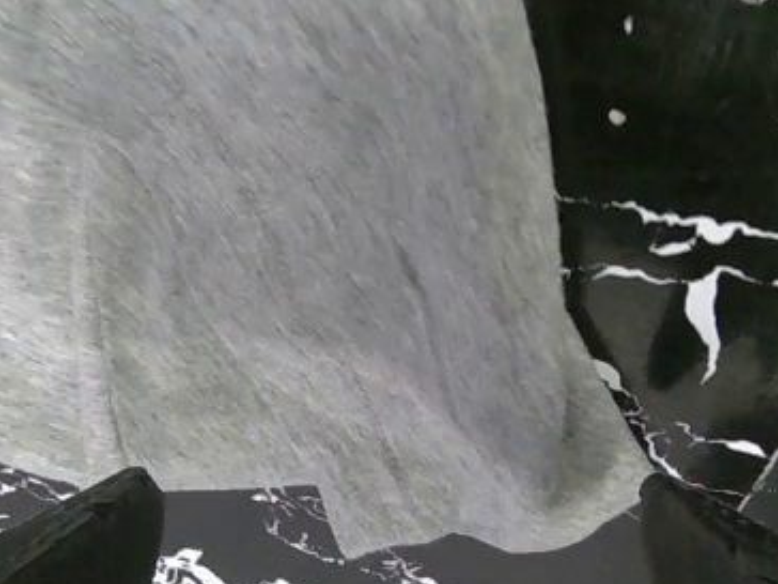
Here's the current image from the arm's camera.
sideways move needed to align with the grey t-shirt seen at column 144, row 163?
0.047 meters left, approximately.
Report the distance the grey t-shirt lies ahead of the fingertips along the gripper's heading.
Approx. 0.046 meters.
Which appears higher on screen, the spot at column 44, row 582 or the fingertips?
In the 2D image, the fingertips appear higher than the spot at column 44, row 582.
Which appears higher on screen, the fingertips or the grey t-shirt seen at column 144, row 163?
In the picture, the grey t-shirt seen at column 144, row 163 appears higher than the fingertips.
